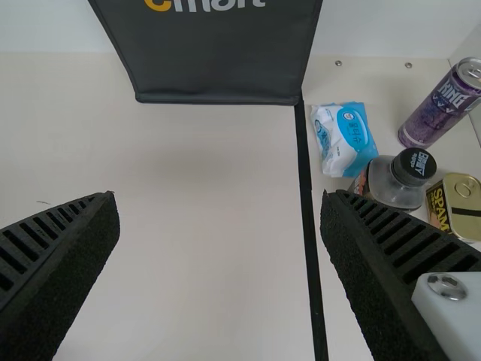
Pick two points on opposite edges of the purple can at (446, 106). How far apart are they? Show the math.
Actual span ≈ 5.6 cm
Endpoints: (430, 92), (461, 119)
Span in pixels = √((461 − 430)² + (119 − 92)²) = 41 px
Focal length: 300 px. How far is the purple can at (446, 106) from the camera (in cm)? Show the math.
Depth = focal length × actual span / span in pixels = 300 × 5.6 / 41 = 41.0 cm
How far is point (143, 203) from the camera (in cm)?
45.5
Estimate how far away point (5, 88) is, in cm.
54.2
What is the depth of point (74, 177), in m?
0.470
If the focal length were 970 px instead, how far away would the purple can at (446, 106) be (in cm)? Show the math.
Depth = focal length × actual span / span in pixels = 970 × 5.6 / 41 = 132.5 cm
